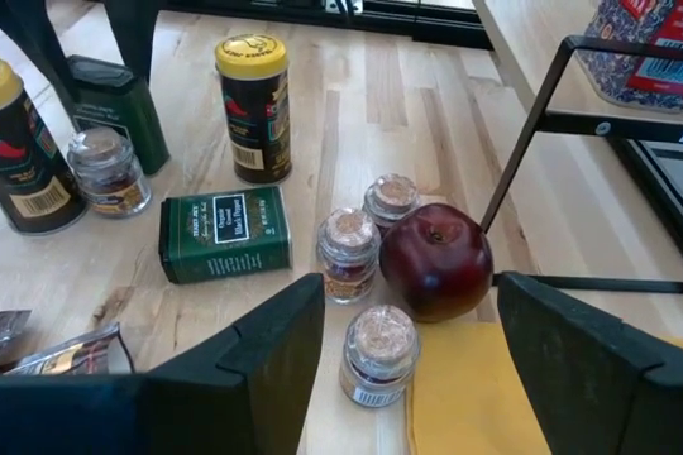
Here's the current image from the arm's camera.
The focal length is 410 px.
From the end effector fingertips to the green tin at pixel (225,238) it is nineteen centimetres.
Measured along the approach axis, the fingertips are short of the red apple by eleven centimetres.
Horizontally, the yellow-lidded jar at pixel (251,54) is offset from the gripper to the left.
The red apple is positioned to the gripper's right.
